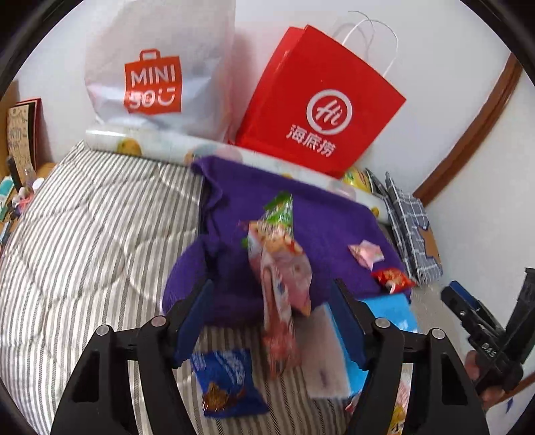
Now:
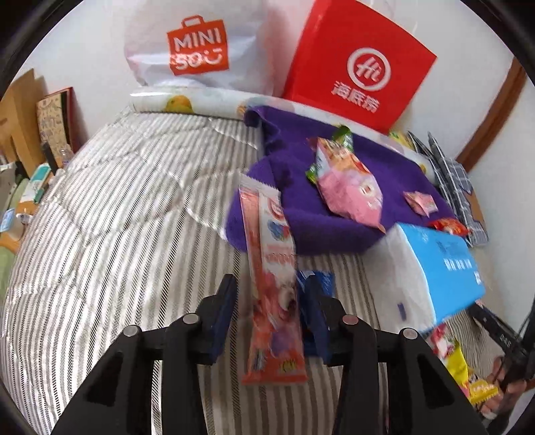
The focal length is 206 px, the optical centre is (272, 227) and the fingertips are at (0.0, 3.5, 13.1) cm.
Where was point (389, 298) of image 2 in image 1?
[314, 369]
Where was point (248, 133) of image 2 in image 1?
[193, 184]
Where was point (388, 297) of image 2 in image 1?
[313, 368]
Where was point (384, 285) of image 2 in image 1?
[311, 357]
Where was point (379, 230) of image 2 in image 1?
[306, 310]
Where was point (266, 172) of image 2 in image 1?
[199, 254]
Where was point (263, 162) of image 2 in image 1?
[197, 245]
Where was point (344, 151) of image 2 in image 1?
[277, 231]
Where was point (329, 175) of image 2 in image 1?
[259, 256]
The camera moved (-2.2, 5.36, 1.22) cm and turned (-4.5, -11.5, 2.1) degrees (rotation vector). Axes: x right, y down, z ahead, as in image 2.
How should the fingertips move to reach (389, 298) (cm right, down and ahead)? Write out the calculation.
Same point in image 1: (314, 369)
Lens distortion: too large to triangulate
Depth ≈ 13.8 cm
Right of the camera ≈ 9.4 cm
Down from the camera ≈ 5.6 cm
Offset = (right, down, depth) − fingertips = (9.4, 5.6, 13.8) − (0.0, 3.5, 13.1) = (9.4, 2.1, 0.7) cm
Between the fingers? no
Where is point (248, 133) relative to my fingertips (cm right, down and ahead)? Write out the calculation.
Same point in image 1: (193, 184)
Lens distortion: too large to triangulate
Depth ≈ 26.4 cm
Right of the camera ≈ -3.3 cm
Down from the camera ≈ -13.2 cm
Offset = (right, down, depth) − fingertips = (-3.3, -13.2, 26.4) − (0.0, 3.5, 13.1) = (-3.3, -16.7, 13.3) cm
Between the fingers? no
